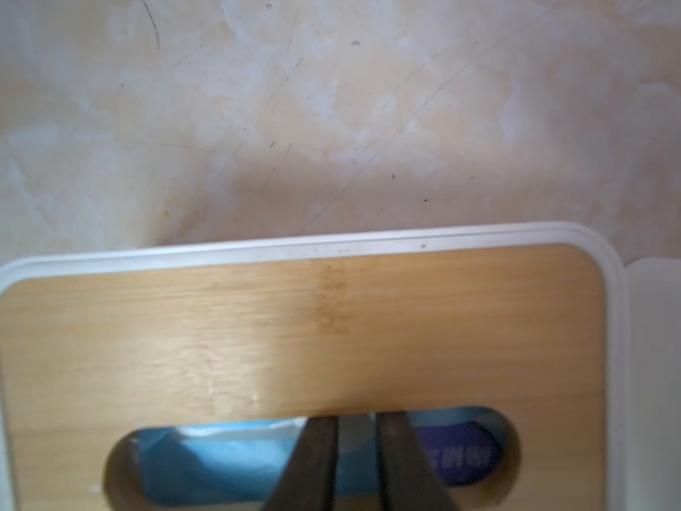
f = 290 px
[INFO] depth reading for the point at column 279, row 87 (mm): 115
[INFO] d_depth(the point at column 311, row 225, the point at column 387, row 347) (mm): 44
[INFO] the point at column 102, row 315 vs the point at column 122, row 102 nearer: point at column 102, row 315
